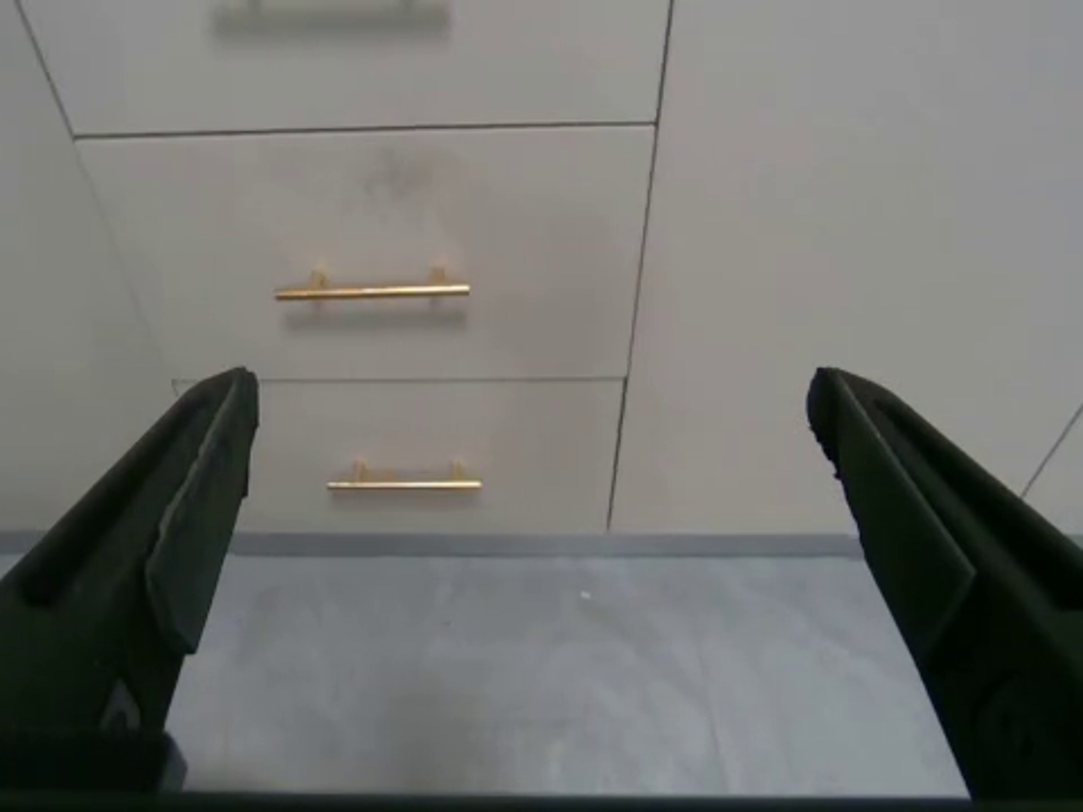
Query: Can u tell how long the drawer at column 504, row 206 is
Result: Roughly 16.4 inches
